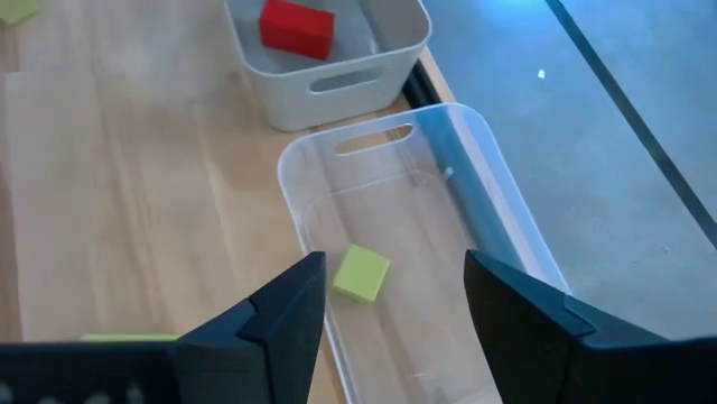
[request] Determine whether the gripper is lined up with the white bin at pixel (312, 91) to a tolerance of 4 cm. Answer yes or no.
[reply] No.
[request] left/right distance from the fingertips to the yellow-green block at pixel (364, 265)
In cm, please.
[reply] Left: 1.1 cm.
[request] what in-plane offset gets the end effector aligned with the red block at pixel (295, 26) in the wrist cam view
In cm, please.
[reply] Left: 7.3 cm, then up: 8.9 cm.
